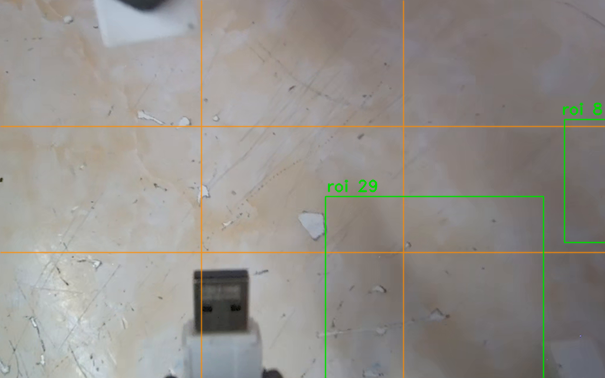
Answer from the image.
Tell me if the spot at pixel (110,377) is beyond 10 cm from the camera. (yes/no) Yes
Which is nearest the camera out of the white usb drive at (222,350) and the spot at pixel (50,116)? The white usb drive at (222,350)
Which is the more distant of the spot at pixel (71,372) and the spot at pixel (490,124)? The spot at pixel (490,124)
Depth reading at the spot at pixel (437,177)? Approx. 20.8 cm
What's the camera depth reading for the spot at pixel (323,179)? Approx. 20.2 cm
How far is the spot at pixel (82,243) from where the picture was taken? Approx. 18.2 cm
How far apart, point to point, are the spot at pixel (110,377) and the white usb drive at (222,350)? Approx. 12.2 cm
